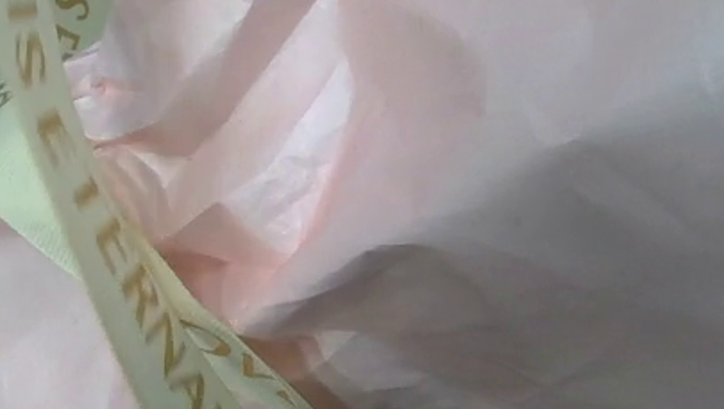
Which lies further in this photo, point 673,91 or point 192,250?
point 192,250

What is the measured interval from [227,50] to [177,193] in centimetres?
2.7

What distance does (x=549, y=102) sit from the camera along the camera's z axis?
8.7 cm

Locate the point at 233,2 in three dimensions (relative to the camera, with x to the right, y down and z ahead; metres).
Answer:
(-0.020, -0.031, 0.121)

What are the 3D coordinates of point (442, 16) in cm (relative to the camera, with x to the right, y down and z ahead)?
(1.0, -2.3, 9.8)

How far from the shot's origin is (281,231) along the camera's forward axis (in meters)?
0.127

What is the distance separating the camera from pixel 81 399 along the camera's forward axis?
178mm

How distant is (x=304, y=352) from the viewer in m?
0.138

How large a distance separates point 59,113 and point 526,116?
85 mm

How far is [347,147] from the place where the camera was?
0.118m

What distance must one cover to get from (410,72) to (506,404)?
6.0cm

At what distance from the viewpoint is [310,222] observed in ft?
0.406

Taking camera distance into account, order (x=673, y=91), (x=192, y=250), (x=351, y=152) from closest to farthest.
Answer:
(x=673, y=91)
(x=351, y=152)
(x=192, y=250)

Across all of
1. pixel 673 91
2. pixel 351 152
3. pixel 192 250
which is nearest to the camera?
pixel 673 91

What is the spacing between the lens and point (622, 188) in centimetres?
8.8

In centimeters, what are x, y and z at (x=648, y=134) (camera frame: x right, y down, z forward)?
(3.0, -0.7, 8.3)

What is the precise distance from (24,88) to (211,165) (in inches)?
1.36

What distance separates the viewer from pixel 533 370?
12.0 centimetres

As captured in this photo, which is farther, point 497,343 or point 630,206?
point 497,343

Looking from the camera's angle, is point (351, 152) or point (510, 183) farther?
point (351, 152)

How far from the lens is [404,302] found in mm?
114

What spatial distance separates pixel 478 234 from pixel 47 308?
0.123 meters
